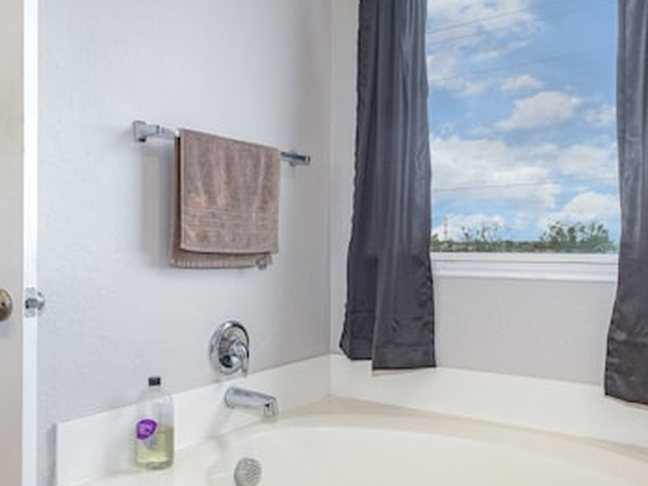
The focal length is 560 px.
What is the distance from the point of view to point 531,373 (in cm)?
173

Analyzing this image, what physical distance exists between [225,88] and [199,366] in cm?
87

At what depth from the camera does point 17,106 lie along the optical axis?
1173 millimetres

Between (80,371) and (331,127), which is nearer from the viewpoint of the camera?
(80,371)

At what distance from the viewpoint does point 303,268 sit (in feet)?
6.94

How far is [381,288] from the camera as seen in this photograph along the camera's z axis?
1.91 metres

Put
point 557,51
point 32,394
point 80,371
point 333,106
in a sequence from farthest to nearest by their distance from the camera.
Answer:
point 333,106, point 557,51, point 80,371, point 32,394

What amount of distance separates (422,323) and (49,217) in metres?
1.17

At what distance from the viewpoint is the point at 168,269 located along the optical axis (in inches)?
65.0

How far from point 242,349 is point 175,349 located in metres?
0.22

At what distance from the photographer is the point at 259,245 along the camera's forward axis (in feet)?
6.01

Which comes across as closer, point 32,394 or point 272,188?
point 32,394

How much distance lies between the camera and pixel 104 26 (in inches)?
58.7

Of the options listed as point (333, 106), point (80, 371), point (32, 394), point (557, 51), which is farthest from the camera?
point (333, 106)

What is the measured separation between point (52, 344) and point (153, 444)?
1.23 ft

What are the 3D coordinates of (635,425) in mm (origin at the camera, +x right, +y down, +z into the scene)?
(907, 531, 1529)

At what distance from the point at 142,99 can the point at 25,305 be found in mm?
661

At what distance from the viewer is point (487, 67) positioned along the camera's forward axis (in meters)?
1.91

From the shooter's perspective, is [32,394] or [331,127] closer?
[32,394]

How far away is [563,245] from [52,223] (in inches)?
56.9

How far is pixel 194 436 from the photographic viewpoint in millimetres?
1689

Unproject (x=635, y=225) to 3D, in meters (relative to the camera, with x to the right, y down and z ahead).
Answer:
(0.87, -0.05, 1.47)

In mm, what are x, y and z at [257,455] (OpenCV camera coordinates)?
(-195, 644, 1715)
